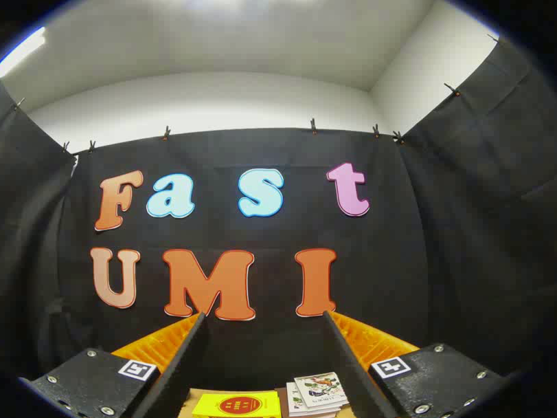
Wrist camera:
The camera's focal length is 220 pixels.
Depth estimate for the point at (141, 182), please. Reply in plain English.
=> The range from the camera to the point at (141, 182) is 94.5cm.
Depth estimate for the point at (386, 193), please. Reply in plain English.
=> The range from the camera to the point at (386, 193) is 99.3cm.
Depth estimate for the point at (123, 94), please. Reply in plain English.
=> The range from the camera to the point at (123, 94) is 187.6cm.
